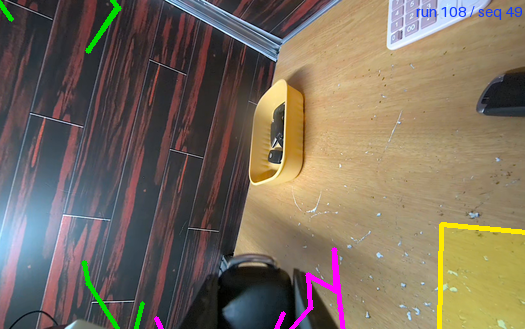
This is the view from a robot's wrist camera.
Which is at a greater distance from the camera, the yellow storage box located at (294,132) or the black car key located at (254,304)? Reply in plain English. Looks like the yellow storage box.
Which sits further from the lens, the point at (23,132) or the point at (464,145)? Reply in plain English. The point at (23,132) is the more distant one.
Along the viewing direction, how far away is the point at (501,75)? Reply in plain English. 239 millimetres, roughly.
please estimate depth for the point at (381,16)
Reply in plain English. Maybe 397 millimetres.
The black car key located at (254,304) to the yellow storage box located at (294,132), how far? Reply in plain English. Around 435 millimetres.
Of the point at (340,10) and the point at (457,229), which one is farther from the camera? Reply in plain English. The point at (340,10), by depth.
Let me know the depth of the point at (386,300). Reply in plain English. I'd say 296 millimetres.
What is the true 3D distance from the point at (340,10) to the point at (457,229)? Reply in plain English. Estimated: 470 millimetres.
